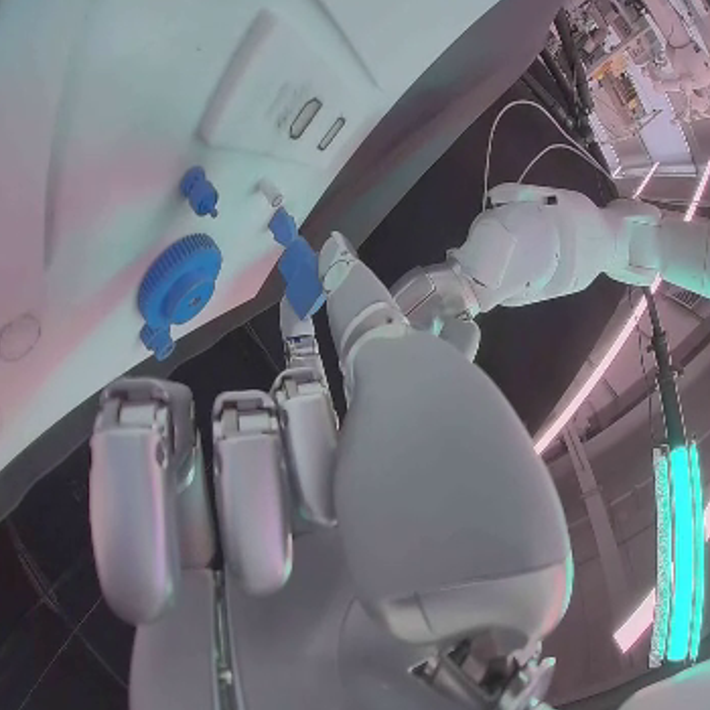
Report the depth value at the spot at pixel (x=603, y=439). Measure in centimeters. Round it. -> Roughly 212 centimeters.
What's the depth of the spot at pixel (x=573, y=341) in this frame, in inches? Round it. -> Roughly 41 inches.
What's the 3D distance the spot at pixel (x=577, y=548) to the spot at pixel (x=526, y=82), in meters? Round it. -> Roughly 2.98 meters.
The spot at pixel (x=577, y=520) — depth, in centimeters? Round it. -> Roughly 194 centimeters.
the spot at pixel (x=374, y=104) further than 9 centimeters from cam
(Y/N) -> Y.
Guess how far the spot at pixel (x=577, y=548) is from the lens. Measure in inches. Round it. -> Roughly 72 inches.
